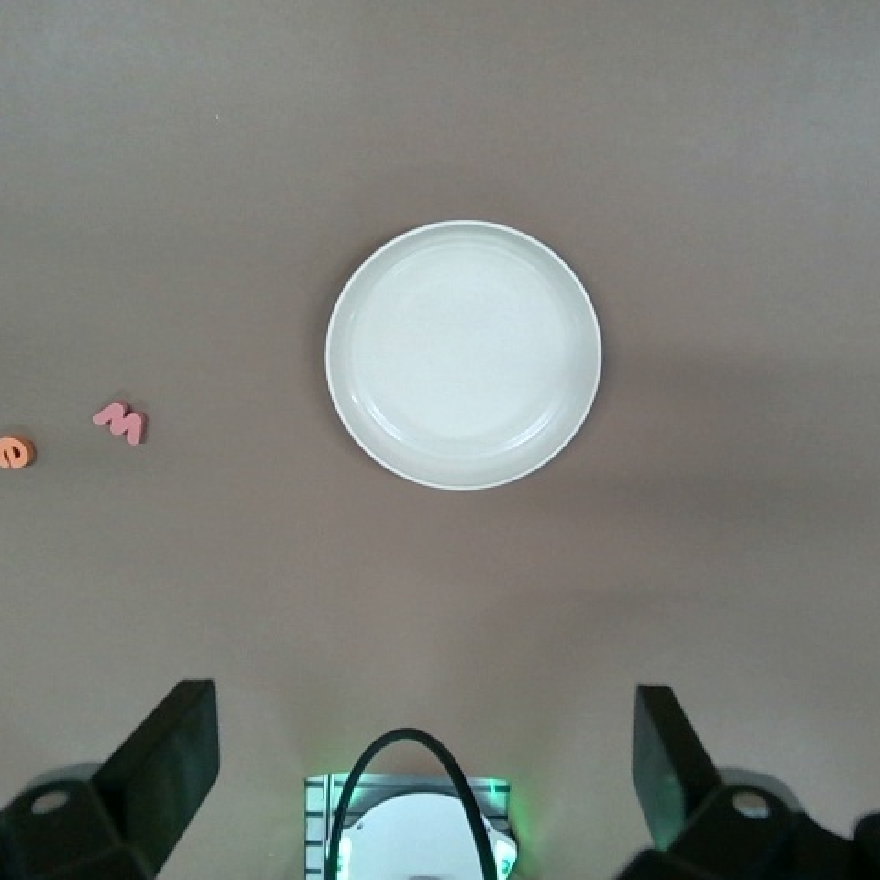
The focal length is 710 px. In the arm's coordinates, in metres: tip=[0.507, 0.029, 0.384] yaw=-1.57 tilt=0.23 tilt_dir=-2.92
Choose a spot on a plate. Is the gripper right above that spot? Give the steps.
Plate: pixel (464, 338)
Where the gripper would land: (431, 351)
Gap right in the image ≈ 0.025 m
Gap up in the image ≈ 0.010 m
Image right, in the arm's axes = (cos(yaw), sin(yaw)) = (cos(-1.57), sin(-1.57)) = (0.001, -1.000)
Image up, in the arm's axes = (-sin(yaw), cos(yaw)) = (1.000, 0.001)
Move = gap right × image right + gap up × image up = 0.025 × (0.001, -1.000) + 0.010 × (1.000, 0.001) = (0.010, -0.025) m
Goal = tip + move = (0.507, 0.029) + (0.010, -0.025) = (0.517, 0.004) m
Distance to move = √(0.010² + (-0.025)²) = 0.027 m
Lined up (within 0.02 m)? 0.027 ≥ 0.02, so no
